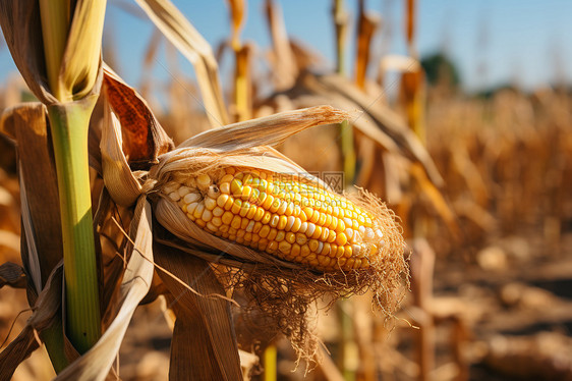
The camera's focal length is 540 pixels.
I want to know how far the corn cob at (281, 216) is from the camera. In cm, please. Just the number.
37.2
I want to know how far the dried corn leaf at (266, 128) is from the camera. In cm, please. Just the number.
38.7
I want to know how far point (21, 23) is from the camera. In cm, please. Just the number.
32.9
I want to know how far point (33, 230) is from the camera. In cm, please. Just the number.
40.0
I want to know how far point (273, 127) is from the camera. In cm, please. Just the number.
38.7
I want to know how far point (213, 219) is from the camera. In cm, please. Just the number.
36.9
